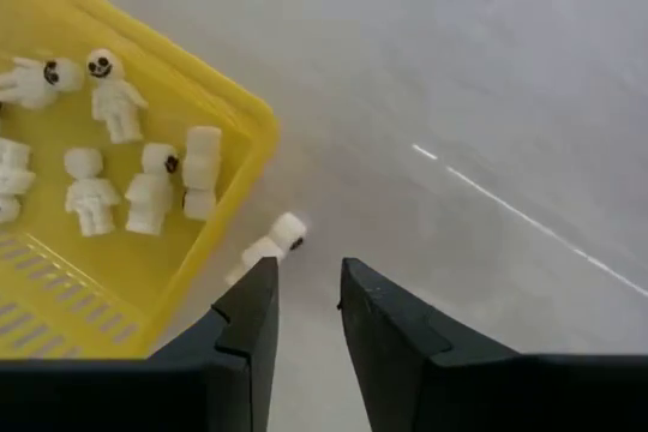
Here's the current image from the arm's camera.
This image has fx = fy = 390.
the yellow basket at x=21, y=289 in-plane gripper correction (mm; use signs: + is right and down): -107, 20
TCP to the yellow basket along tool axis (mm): 28
